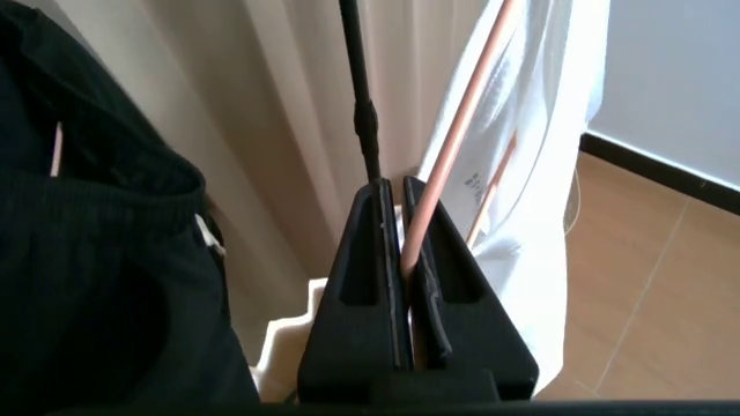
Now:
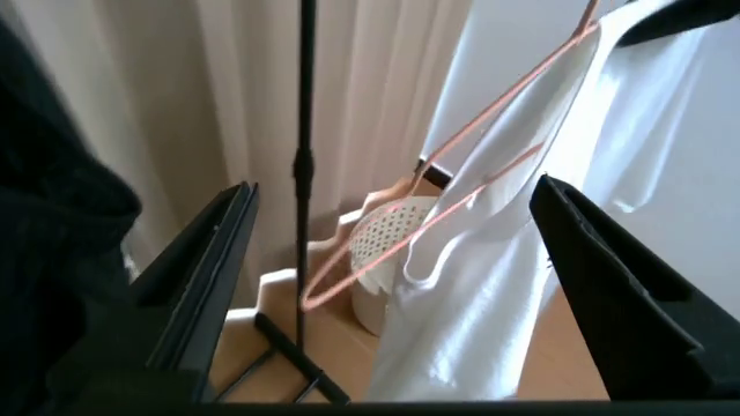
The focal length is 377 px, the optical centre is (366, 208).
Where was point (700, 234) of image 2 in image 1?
out of view
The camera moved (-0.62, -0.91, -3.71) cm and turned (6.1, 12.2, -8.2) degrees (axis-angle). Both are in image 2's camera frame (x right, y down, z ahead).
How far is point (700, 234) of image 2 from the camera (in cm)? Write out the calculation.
Match in image 1: out of view, so can't triangulate
Depth by eye ≈ 112.6 cm
